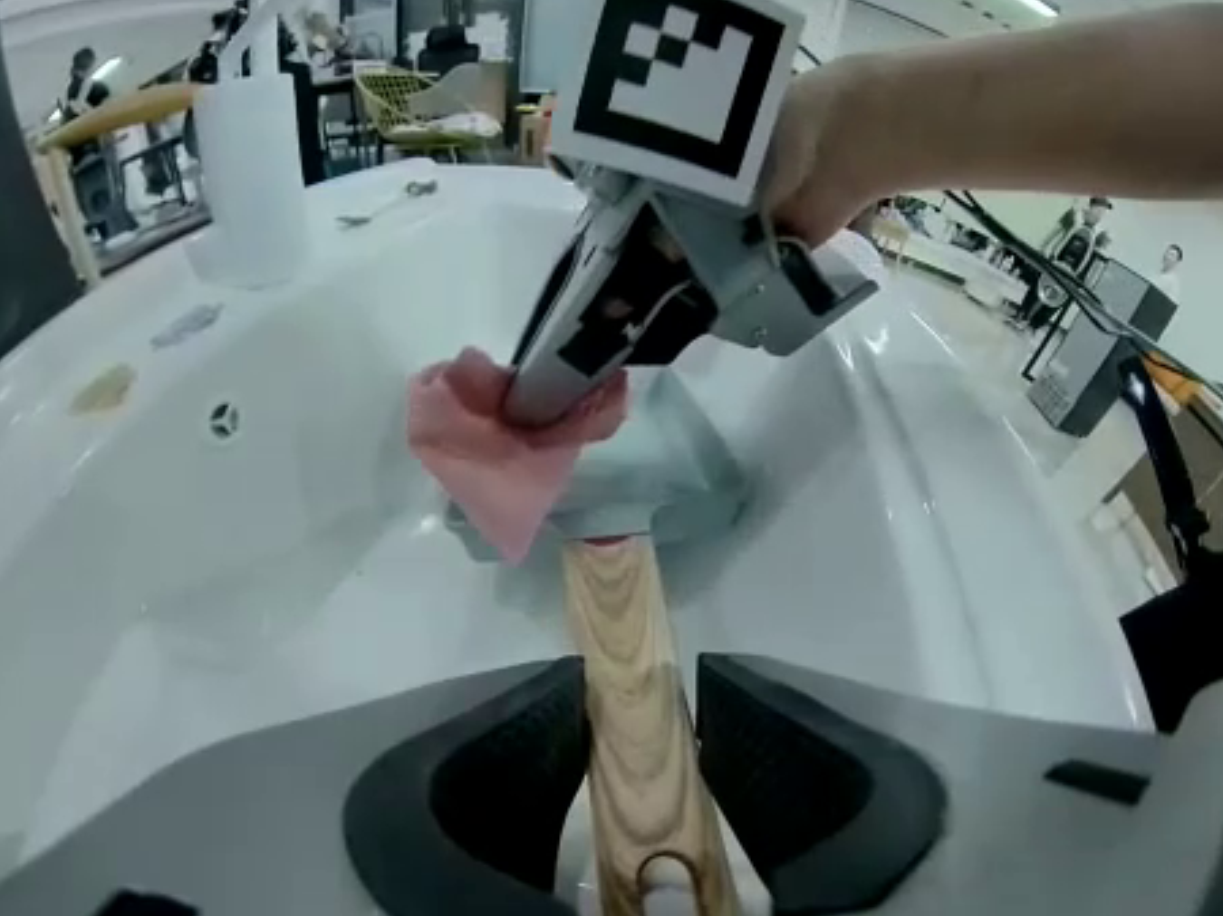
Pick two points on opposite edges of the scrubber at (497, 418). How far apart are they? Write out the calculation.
True span ≈ 8.6 cm
Endpoints: (426, 367), (572, 472)
Apparent span = √((572 - 426)² + (472 - 367)²) = 180 px
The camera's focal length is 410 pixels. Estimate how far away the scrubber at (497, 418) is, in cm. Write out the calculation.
Distance = focal length × true span / apparent span = 410 × 8.6 / 180 = 19.6 cm
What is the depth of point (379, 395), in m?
0.261
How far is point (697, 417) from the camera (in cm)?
30.3
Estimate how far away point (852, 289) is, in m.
0.171
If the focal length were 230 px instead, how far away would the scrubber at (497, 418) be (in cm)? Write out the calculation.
Distance = focal length × true span / apparent span = 230 × 8.6 / 180 = 11.0 cm
